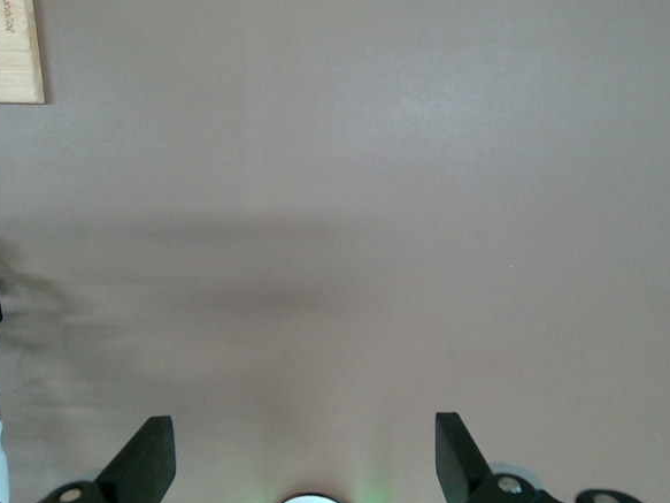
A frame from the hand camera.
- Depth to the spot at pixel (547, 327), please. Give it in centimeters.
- 63.3 centimeters.
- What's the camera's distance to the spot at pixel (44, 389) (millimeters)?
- 700 millimeters.
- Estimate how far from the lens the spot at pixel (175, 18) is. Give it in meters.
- 0.576 meters.
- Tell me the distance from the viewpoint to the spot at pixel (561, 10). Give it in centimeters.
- 54.9 centimeters.
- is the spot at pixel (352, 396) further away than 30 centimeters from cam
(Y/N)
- Y.
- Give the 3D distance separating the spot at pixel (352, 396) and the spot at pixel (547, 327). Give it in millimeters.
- 303 millimeters.
